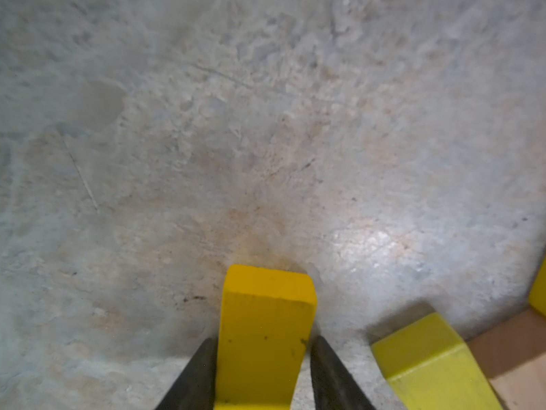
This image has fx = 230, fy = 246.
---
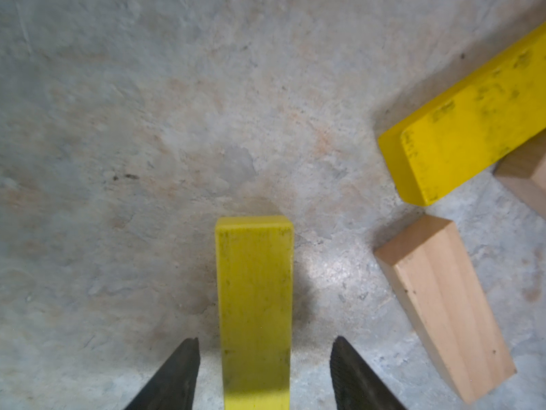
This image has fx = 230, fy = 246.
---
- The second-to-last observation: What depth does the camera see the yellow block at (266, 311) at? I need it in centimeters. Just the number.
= 6.8
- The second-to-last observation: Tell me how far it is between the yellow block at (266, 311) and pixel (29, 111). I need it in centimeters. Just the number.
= 8.7
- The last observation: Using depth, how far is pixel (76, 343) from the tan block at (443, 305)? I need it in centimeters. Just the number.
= 15.4
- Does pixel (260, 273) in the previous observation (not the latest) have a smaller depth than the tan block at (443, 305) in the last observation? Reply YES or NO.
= YES
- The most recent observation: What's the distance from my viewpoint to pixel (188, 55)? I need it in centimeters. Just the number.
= 7.8
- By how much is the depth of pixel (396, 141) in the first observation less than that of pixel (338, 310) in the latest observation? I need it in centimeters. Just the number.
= 3.7
